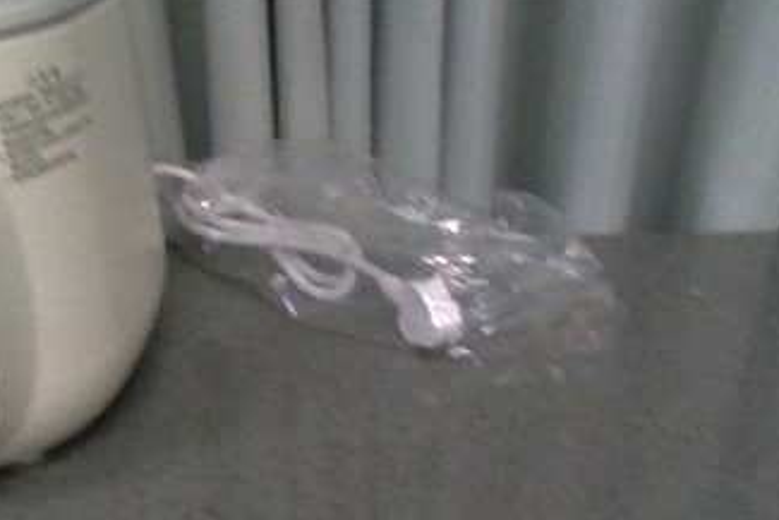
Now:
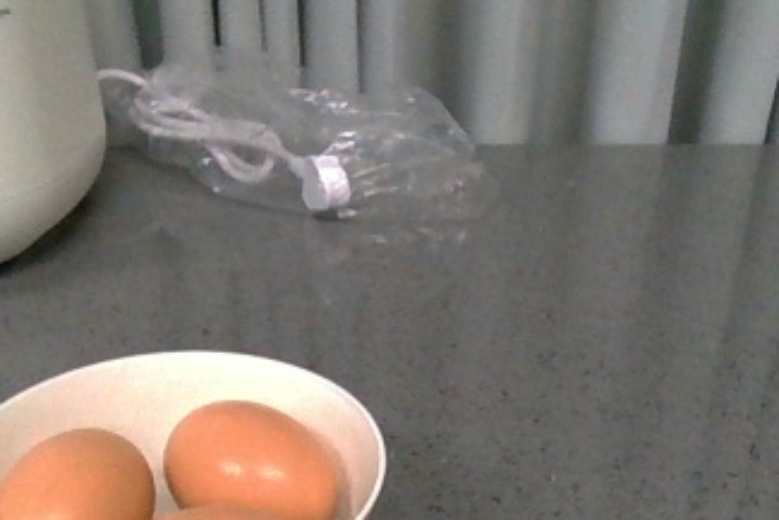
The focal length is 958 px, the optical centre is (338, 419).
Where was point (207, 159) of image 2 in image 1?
[279, 276]
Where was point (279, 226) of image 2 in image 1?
[377, 367]
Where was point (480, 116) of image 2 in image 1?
[574, 201]
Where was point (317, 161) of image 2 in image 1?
[422, 290]
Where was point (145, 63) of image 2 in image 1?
[191, 147]
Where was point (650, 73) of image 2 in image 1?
[770, 151]
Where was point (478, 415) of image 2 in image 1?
out of view
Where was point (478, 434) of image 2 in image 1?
out of view
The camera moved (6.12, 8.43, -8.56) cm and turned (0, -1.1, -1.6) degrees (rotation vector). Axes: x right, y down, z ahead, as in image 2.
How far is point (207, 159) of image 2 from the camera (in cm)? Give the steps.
In image 1: (279, 276)
Lens distortion: small
Without the rotation = (279, 276) rotated by (0, 1.1, 1.6) degrees = (301, 275)
Shift in y = 275 − 159 = 116 px
Pixels from centre = 275 − 419 = -144 px
Depth = (focal length × move down − pixels from centre × move ahead) ÷ shift = (958 × 8.43 − (-144) × (-8.56)) ÷ 116 = (8075.94 − 1232.64) ÷ 116 = 6843.3 ÷ 116 = 59.0 cm
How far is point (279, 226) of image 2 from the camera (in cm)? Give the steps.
In image 1: (377, 367)
Lens distortion: small
Without the rotation = (377, 367) rotated by (0, 1.1, 1.6) degrees = (397, 368)
Shift in y = 368 − 226 = 142 px
Pixels from centre = 368 − 419 = -51 px
Depth = (focal length × move down − pixels from centre × move ahead) ÷ shift = (958 × 8.43 − (-51) × (-8.56)) ÷ 142 = (8075.94 − 436.56) ÷ 142 = 7639.38 ÷ 142 = 53.8 cm
